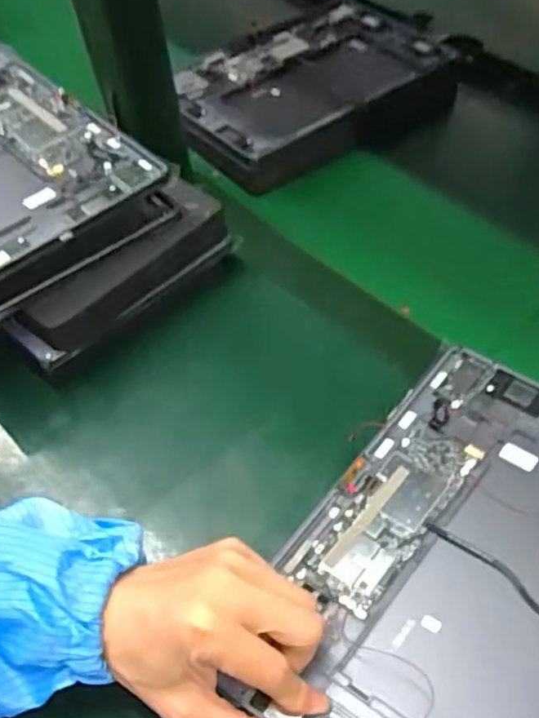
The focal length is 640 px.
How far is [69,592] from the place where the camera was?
284 millimetres

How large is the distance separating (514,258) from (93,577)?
0.408 metres

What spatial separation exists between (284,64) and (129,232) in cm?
31.2

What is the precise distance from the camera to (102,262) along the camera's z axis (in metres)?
0.467

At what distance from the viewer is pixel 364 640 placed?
0.298 metres

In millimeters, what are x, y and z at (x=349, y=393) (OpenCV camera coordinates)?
(56, 27, 442)

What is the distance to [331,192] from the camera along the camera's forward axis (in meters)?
0.602

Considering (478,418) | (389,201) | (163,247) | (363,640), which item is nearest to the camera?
(363,640)

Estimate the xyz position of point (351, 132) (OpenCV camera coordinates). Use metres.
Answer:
(0.077, -0.188, 0.633)

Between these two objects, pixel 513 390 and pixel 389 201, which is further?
pixel 389 201

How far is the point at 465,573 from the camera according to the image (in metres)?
0.314

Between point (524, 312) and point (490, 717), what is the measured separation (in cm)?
32.3

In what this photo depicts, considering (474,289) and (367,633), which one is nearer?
(367,633)

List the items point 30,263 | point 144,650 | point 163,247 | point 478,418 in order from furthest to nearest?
point 163,247, point 30,263, point 478,418, point 144,650

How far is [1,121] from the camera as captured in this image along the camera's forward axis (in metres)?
0.538

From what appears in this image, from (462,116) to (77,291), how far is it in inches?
16.46

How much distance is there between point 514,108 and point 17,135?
0.445m

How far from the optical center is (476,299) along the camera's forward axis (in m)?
0.520

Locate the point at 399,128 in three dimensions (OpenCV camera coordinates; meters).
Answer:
(0.125, -0.200, 0.656)

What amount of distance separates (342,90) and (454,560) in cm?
48.1

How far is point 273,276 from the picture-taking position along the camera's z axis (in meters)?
0.512

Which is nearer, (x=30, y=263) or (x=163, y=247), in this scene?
(x=30, y=263)

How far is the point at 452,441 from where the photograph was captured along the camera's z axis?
36.9cm
